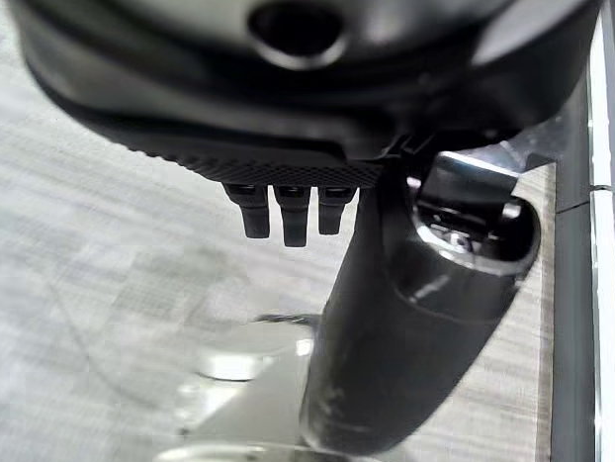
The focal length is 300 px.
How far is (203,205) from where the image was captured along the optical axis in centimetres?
57.5

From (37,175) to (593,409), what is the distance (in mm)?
1057

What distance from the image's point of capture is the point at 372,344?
62mm

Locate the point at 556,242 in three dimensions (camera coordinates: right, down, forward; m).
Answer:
(0.610, 0.029, 0.710)

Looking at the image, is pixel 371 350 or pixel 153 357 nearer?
pixel 371 350

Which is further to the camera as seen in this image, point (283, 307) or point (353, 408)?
point (283, 307)

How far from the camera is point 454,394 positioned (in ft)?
2.00

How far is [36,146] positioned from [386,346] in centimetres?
69.0

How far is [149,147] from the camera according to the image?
68 millimetres

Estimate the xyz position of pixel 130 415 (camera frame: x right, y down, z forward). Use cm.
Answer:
(-27.6, 28.9, 47.9)

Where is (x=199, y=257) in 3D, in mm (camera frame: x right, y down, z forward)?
(-193, 49, 553)

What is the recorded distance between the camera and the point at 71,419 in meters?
0.46

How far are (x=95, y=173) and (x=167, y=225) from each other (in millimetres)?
146

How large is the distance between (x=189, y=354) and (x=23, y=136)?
0.46 m

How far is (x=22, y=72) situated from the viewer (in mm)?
559

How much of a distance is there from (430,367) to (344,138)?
48 mm

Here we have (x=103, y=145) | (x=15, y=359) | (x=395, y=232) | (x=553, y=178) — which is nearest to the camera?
(x=395, y=232)

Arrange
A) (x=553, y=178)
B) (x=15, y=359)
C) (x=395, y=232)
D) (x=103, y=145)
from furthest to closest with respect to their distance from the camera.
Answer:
(x=553, y=178), (x=103, y=145), (x=15, y=359), (x=395, y=232)

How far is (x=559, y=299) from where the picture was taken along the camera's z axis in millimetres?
658

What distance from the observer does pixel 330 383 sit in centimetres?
7.0

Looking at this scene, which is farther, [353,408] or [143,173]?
[143,173]

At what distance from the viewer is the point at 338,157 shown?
6.3 cm

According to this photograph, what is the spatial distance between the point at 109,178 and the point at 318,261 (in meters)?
0.40
